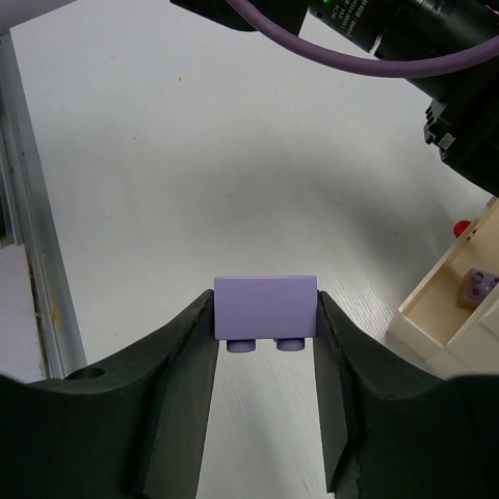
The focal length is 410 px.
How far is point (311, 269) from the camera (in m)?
0.415
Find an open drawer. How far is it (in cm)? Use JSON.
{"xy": [472, 296], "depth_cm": 35.7}
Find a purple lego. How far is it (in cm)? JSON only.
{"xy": [265, 308], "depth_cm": 12.8}
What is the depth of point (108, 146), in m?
0.511
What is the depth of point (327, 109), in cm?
49.0
